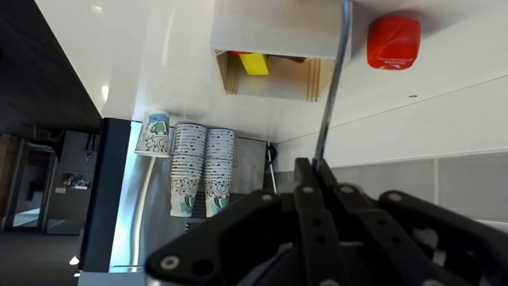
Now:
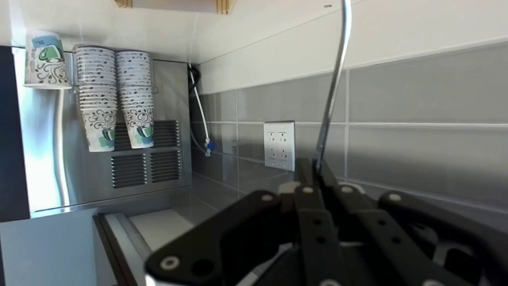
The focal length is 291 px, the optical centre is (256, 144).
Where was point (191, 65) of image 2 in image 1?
[270, 144]
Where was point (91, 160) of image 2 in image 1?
[169, 224]
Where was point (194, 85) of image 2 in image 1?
[270, 163]
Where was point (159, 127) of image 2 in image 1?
[233, 199]
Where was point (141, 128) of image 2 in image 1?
[218, 198]
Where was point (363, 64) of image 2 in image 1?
[454, 153]
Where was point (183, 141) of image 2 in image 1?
hidden
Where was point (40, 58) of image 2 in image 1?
[151, 130]
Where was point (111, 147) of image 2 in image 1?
[189, 214]
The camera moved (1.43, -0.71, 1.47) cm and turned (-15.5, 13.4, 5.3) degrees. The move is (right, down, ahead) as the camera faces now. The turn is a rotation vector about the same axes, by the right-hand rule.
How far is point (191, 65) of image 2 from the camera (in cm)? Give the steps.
Same point in image 1: (270, 144)
Lens distortion: small
Without the rotation = (270, 144) rotated by (15.5, -13.4, -5.3) degrees = (196, 64)
Shift in x = 196 - 191 = 5 px, too small to triangulate
Depth by eye ≈ 108.5 cm
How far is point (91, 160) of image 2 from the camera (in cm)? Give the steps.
Same point in image 1: (169, 224)
Lens distortion: small
Without the rotation = (169, 224) rotated by (15.5, -13.4, -5.3) degrees = (98, 158)
Shift in x = 98 - 91 = 7 px, too small to triangulate
Depth by eye ≈ 89.0 cm
